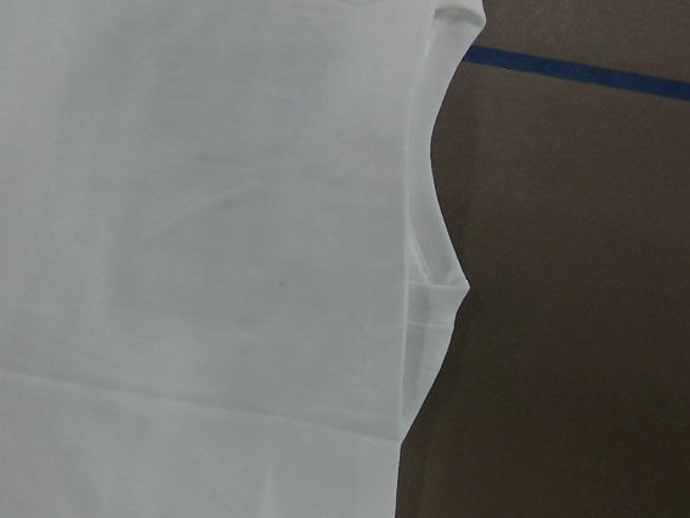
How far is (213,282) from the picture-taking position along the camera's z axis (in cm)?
29.6

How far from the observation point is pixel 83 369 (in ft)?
0.958

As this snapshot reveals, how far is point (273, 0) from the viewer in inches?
12.32

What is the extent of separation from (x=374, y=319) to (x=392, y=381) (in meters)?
0.033

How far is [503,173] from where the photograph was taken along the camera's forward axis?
0.301 metres

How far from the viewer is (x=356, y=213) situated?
0.980ft

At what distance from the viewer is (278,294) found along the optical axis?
294 mm

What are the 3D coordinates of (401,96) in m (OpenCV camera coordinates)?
(0.031, -0.088, 0.305)

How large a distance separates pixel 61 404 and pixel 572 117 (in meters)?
0.310

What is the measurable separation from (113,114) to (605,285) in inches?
10.95

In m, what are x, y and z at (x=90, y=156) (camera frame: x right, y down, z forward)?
(-0.137, -0.055, 0.305)

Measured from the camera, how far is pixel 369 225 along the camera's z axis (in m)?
0.298

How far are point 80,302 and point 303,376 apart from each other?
12.4 centimetres

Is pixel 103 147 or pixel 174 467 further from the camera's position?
pixel 103 147

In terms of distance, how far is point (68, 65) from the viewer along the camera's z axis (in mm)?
311

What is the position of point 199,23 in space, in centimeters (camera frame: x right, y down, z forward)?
(-8.0, -13.0, 31.3)

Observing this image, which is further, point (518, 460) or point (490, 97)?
point (490, 97)

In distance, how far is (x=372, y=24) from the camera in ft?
1.016

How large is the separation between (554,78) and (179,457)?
0.282 meters

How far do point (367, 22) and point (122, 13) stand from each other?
136 mm
